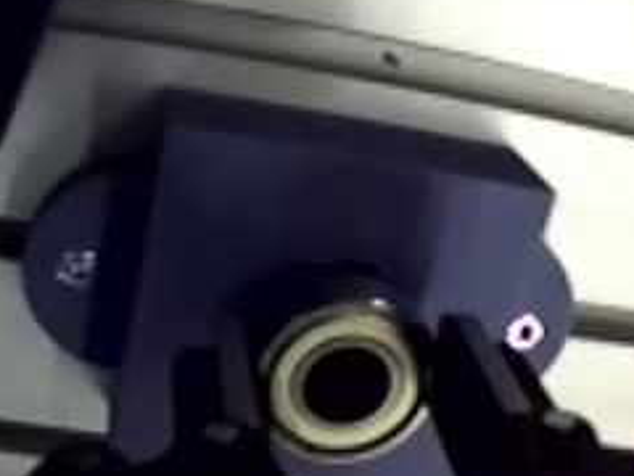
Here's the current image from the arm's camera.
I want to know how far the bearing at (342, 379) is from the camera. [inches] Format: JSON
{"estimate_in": 7.2}
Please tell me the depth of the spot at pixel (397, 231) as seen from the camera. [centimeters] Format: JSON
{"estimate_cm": 18.8}
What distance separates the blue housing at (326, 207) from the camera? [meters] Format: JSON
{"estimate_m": 0.184}
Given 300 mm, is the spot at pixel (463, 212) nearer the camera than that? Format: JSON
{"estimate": true}
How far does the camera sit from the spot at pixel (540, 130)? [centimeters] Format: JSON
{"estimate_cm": 21.2}
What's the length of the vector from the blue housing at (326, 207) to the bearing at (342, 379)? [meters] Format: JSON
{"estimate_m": 0.031}
